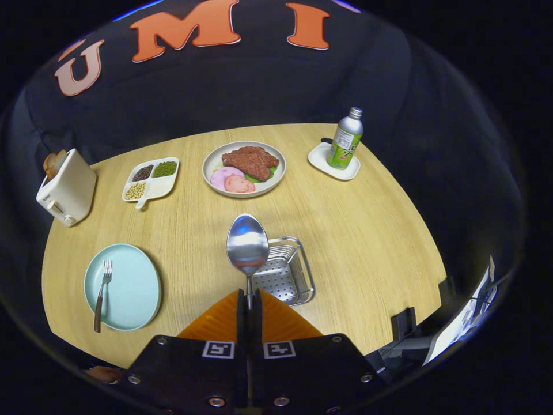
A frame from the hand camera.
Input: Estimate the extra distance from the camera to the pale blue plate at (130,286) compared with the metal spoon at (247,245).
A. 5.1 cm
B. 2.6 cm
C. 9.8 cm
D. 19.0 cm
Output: C. 9.8 cm
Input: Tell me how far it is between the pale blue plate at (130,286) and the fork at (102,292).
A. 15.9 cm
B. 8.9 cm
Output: B. 8.9 cm
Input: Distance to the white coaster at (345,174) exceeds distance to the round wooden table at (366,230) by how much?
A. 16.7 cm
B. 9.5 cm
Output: B. 9.5 cm
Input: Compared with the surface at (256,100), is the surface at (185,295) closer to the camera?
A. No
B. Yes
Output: B. Yes
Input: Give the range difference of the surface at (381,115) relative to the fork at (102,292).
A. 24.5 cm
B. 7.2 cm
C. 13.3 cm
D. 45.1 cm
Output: D. 45.1 cm
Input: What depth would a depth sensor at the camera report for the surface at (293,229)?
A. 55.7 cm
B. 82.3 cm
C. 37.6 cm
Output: C. 37.6 cm
